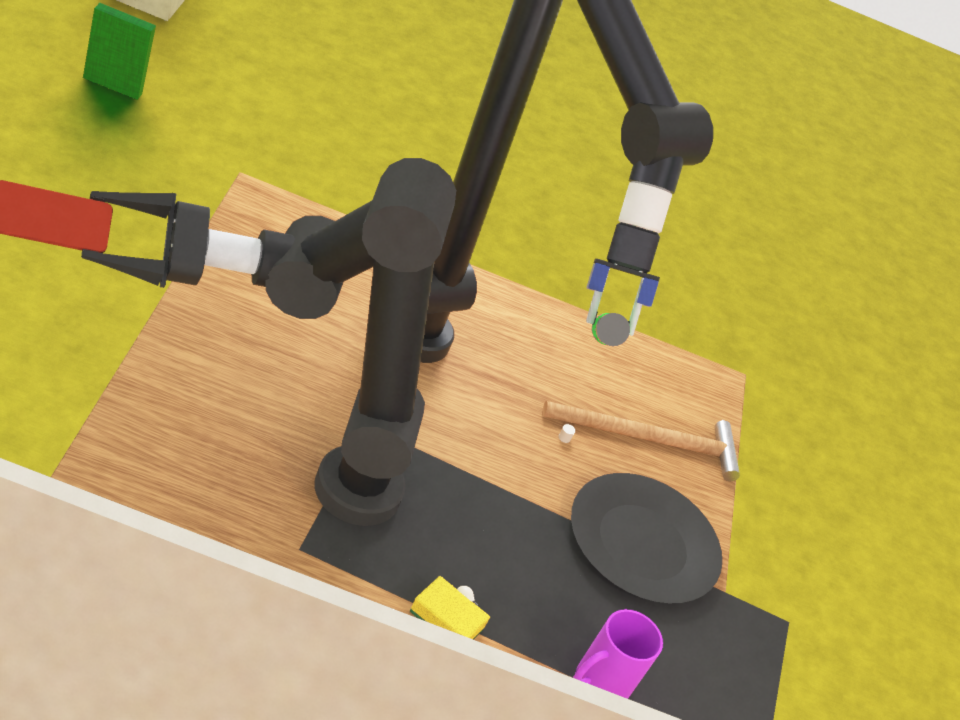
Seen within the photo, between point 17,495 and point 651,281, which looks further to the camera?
point 651,281

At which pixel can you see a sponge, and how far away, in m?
[449,609], 1.909 m

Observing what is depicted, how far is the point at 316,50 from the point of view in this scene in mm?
4580

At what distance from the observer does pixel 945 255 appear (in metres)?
4.937

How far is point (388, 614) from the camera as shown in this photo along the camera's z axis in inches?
53.48

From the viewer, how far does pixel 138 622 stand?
56.07 inches

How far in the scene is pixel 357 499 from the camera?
6.521 ft

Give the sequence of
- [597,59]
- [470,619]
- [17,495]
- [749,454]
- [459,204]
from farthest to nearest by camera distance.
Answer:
[597,59], [749,454], [459,204], [470,619], [17,495]

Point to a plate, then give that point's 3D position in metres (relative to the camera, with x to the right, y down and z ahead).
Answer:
(646, 538), at (0.248, 0.266, 2.158)

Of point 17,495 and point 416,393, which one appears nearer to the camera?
point 17,495

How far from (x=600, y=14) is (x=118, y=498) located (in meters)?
0.886

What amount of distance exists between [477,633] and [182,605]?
2.007ft

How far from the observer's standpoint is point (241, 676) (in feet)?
4.744

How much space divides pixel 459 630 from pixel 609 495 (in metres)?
0.400

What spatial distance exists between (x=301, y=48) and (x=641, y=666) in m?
3.129

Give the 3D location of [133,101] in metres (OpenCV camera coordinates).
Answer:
(-0.980, -0.731, 4.091)

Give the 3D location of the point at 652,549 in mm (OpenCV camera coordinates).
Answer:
(256, 281, 2146)

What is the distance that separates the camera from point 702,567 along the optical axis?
2.142m

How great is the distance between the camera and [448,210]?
1.711 metres
